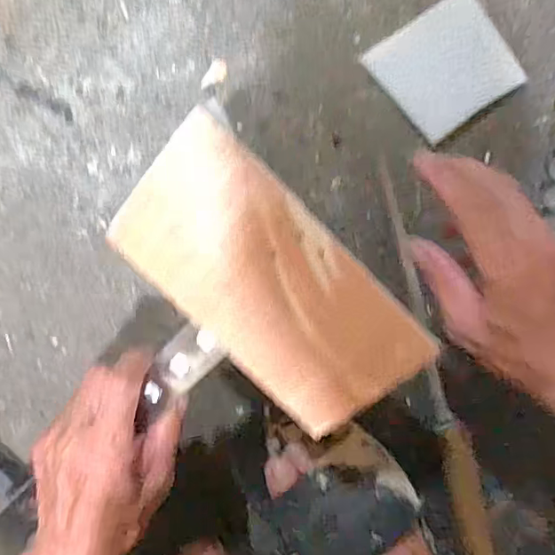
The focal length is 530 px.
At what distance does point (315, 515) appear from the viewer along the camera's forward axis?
41.9cm

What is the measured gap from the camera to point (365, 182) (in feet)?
1.569

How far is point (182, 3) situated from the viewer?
464 mm

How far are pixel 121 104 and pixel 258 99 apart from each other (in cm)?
11.9

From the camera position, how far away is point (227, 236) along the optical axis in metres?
0.300

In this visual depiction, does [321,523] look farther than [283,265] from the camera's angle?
Yes

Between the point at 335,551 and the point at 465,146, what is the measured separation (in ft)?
1.182

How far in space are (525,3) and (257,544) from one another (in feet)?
1.783

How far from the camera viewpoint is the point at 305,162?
18.63 inches

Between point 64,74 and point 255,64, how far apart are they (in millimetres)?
165

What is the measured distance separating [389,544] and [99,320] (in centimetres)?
30.0

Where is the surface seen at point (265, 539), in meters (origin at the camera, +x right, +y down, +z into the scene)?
(-0.011, 0.240, 0.487)

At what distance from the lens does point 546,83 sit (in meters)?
0.487

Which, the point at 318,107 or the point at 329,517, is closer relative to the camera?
the point at 329,517

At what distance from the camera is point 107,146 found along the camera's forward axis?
1.508 ft

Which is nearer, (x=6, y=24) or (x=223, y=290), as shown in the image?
(x=223, y=290)

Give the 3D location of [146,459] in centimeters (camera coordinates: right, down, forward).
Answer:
(-8.3, 11.5, 33.5)

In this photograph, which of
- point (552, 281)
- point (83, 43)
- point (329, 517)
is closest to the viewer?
point (552, 281)

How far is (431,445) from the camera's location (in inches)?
18.84

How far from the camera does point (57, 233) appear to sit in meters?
0.459

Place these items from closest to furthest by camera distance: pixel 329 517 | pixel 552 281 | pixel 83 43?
pixel 552 281 → pixel 329 517 → pixel 83 43

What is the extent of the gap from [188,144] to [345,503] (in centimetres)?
29.8

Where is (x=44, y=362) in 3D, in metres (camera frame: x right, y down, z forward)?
(-0.203, 0.075, 0.462)
